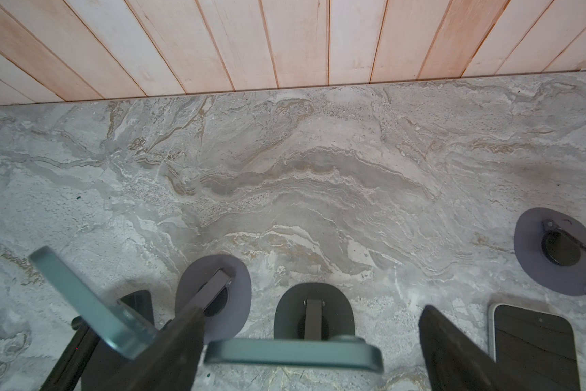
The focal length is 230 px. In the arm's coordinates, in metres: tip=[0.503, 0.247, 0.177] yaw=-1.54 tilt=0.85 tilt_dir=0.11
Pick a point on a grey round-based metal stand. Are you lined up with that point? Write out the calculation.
Grey round-based metal stand: at (228, 308)
Going straight down, the gripper lands at: (321, 298)
Gap right in the picture ≈ -0.098 m
Gap up in the picture ≈ -0.009 m
Picture right, in the arm's axes = (cos(yaw), sin(yaw)) = (cos(-1.54), sin(-1.54)) = (0.031, -1.000)
Picture up, in the arm's axes = (-sin(yaw), cos(yaw)) = (1.000, 0.031)
Move = gap right × picture right + gap up × picture up = -0.098 × (0.031, -1.000) + (-0.009) × (1.000, 0.031) = (-0.012, 0.098) m
Target = tip + move = (0.503, 0.247) + (-0.012, 0.098) = (0.491, 0.345) m
Length of the move = √((-0.012)² + 0.098²) = 0.099 m
Lined up (within 0.02 m)? 0.099 ≥ 0.02, so no
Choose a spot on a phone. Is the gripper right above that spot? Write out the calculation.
Phone: at (530, 336)
Going straight down, the gripper lands at: (321, 298)
Gap right in the picture ≈ 0.197 m
Gap up in the picture ≈ -0.031 m
Picture right, in the arm's axes = (cos(yaw), sin(yaw)) = (cos(-1.54), sin(-1.54)) = (0.031, -1.000)
Picture up, in the arm's axes = (-sin(yaw), cos(yaw)) = (1.000, 0.031)
Move = gap right × picture right + gap up × picture up = 0.197 × (0.031, -1.000) + (-0.031) × (1.000, 0.031) = (-0.025, -0.198) m
Target = tip + move = (0.503, 0.247) + (-0.025, -0.198) = (0.478, 0.049) m
Length of the move = √((-0.025)² + (-0.198)²) = 0.200 m
Lined up (within 0.02 m)? 0.200 ≥ 0.02, so no
